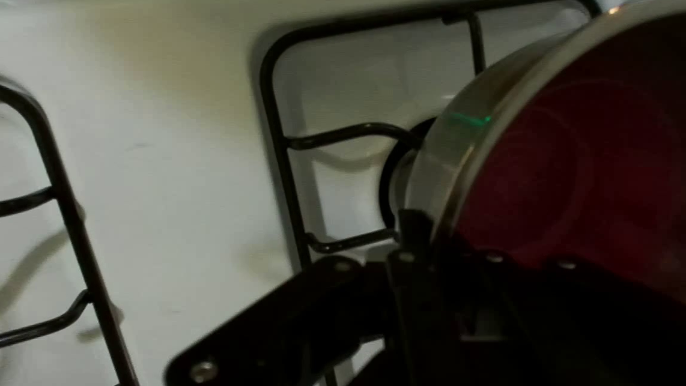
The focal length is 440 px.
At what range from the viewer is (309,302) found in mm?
105

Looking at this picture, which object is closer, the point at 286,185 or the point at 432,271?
the point at 432,271

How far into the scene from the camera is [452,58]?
0.274m

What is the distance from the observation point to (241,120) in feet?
0.765

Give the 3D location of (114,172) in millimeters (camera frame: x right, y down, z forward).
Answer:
(-115, -10, 219)

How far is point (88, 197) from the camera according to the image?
0.218 metres

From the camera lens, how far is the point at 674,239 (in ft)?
0.734

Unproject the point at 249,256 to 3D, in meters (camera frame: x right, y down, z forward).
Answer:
(-0.053, 0.036, 0.248)

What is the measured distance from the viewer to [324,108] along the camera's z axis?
0.260m

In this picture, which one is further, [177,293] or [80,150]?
[177,293]

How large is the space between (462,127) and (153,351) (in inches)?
8.04

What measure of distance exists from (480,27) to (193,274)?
0.218 meters

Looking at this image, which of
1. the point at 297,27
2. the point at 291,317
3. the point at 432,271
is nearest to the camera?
the point at 291,317

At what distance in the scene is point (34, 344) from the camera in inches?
9.57

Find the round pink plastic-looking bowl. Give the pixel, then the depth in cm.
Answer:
(552, 169), 24.0 cm

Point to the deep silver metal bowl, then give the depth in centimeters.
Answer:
[457, 134], 15.1 centimeters

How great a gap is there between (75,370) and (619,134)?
32.1 cm

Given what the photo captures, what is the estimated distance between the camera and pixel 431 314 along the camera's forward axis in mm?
95

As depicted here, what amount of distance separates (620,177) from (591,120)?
0.035 m
